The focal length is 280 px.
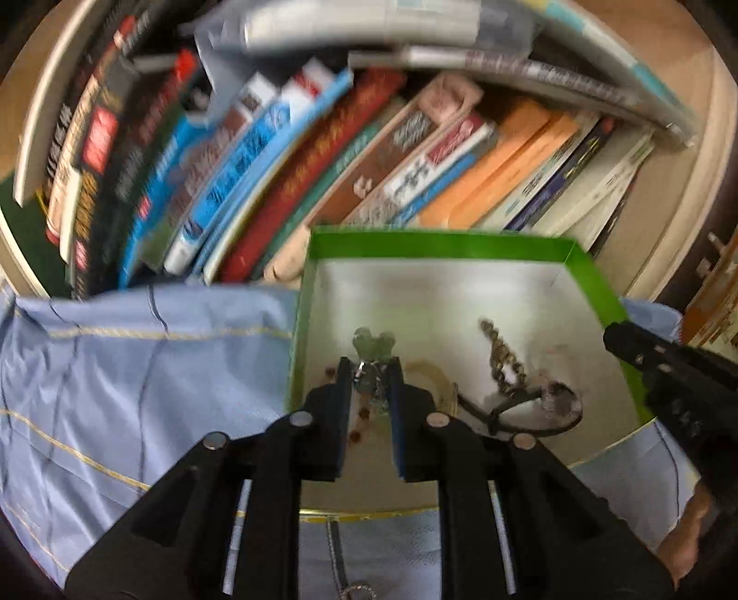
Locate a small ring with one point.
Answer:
[355, 591]

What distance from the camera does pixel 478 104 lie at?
167mm

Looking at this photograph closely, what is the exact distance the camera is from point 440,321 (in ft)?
0.848

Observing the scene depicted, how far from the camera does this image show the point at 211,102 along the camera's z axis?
0.429 ft

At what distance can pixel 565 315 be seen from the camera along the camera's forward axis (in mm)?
264

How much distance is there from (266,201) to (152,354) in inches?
7.34

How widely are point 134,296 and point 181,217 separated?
0.097m

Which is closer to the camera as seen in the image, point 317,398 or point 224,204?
point 317,398

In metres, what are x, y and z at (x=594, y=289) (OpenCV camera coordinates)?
(0.227, -0.004, 0.220)

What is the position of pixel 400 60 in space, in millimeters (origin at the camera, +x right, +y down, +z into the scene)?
(17, -127, 116)

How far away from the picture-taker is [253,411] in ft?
0.636

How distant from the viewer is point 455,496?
5.0cm

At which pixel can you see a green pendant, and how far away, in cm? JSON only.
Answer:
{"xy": [372, 344], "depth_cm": 13.9}

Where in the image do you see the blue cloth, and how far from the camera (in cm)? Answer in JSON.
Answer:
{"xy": [139, 393], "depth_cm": 18.5}

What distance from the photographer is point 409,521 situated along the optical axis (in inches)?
5.65

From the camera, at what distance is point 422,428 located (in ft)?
0.253

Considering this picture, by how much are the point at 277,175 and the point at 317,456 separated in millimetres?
189

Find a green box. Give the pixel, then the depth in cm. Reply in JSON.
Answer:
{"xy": [438, 240], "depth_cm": 24.0}

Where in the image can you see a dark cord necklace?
(544, 406)

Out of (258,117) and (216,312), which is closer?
(258,117)

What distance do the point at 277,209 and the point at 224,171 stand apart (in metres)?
0.056

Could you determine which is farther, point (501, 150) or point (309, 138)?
point (501, 150)

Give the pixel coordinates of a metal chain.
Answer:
(503, 356)
